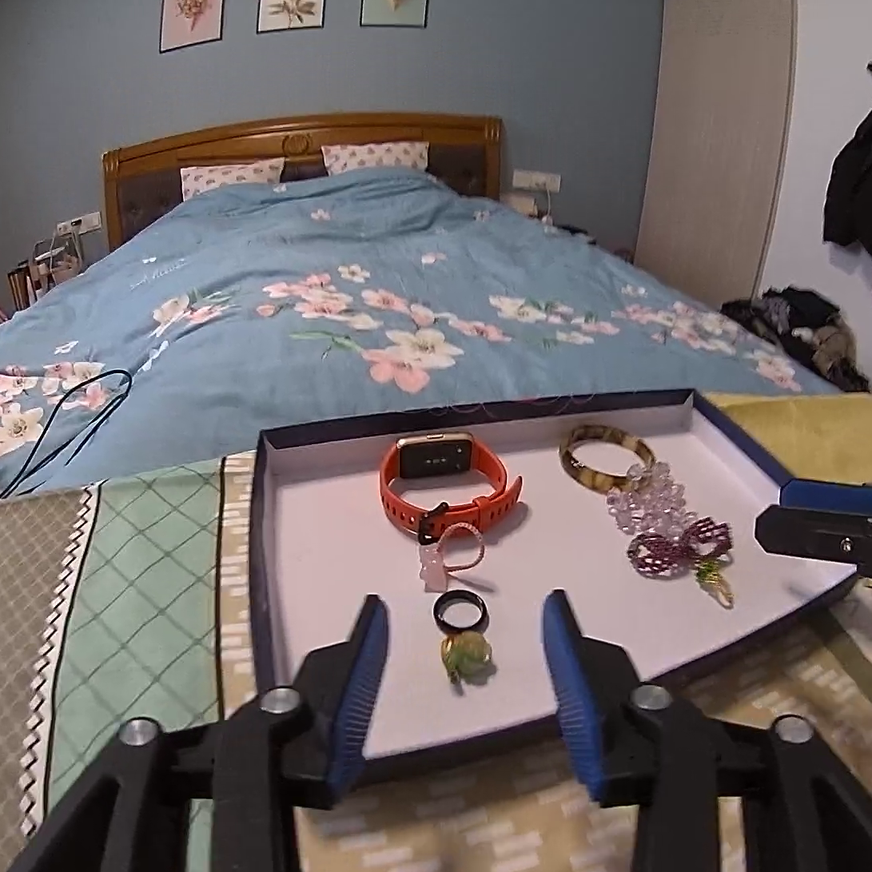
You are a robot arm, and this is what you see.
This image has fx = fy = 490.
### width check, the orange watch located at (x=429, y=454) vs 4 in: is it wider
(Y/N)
N

